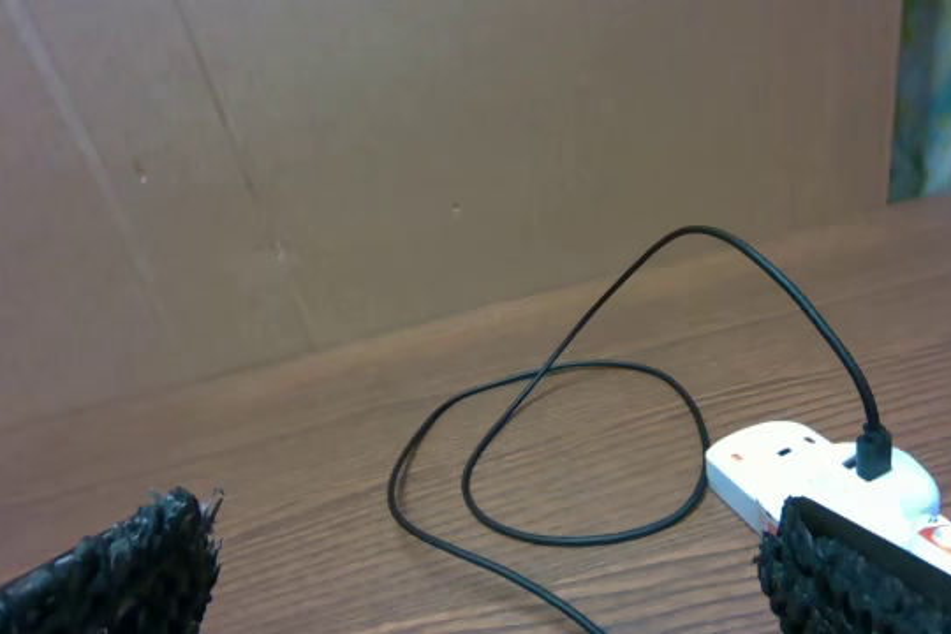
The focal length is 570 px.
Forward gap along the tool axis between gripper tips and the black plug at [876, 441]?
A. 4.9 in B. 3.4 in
A
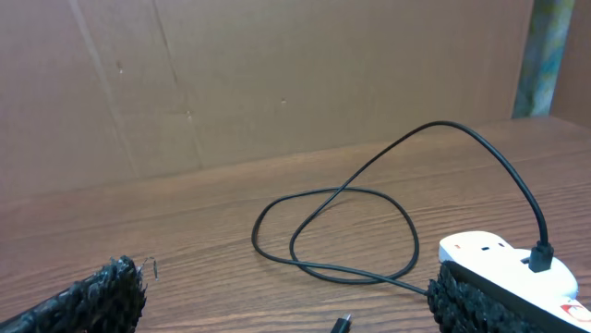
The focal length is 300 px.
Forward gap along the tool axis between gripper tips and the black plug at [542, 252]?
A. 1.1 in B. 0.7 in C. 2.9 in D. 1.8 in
D
